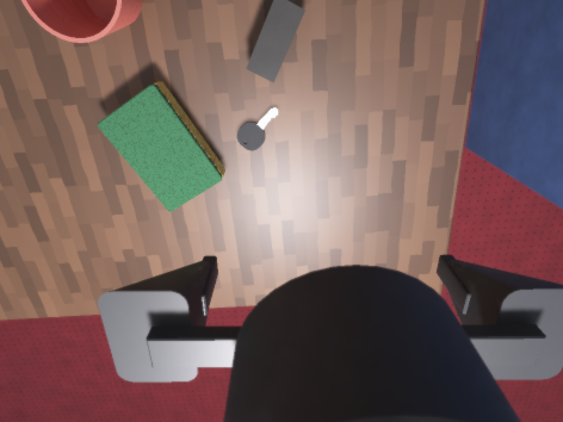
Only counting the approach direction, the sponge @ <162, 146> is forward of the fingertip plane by 22.6 centimetres.
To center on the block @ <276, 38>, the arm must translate left.
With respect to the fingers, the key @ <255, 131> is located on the left.
